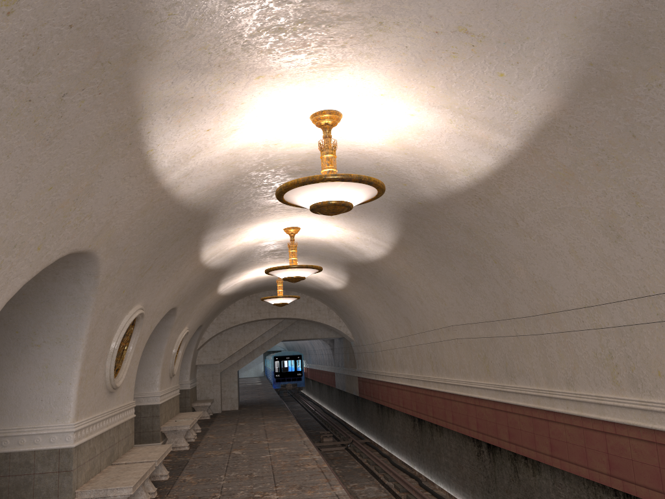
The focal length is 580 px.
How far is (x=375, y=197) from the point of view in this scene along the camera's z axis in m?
5.42

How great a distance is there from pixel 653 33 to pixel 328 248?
8.61 metres

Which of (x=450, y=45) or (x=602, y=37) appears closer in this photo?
(x=602, y=37)

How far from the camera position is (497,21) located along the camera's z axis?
3764 millimetres

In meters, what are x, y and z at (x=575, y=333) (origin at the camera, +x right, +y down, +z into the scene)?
(2.68, 0.93, 6.35)

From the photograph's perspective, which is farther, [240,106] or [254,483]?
[254,483]

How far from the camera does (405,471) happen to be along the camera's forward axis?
13322mm

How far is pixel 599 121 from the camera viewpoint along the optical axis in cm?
425

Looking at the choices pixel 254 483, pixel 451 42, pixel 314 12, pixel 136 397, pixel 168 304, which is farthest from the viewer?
pixel 136 397

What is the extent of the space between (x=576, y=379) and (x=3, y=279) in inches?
227

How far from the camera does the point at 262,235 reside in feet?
33.7

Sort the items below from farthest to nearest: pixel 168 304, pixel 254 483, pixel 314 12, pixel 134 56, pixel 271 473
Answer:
pixel 168 304 → pixel 271 473 → pixel 254 483 → pixel 314 12 → pixel 134 56

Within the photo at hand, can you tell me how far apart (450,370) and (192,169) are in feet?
22.4

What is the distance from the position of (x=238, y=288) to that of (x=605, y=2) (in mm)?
13818

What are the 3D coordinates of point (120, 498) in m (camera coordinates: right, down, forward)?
(-2.34, 2.74, 6.35)

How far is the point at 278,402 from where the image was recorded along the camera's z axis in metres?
23.1

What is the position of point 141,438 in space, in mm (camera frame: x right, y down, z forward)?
(-3950, 3909, 11934)

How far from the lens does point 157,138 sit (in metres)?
4.55

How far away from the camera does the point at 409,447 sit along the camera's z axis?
14068 millimetres

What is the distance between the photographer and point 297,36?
3965 mm

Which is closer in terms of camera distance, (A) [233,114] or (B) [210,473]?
(A) [233,114]

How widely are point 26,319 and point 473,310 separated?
605 cm

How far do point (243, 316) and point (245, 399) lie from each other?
27.4 ft
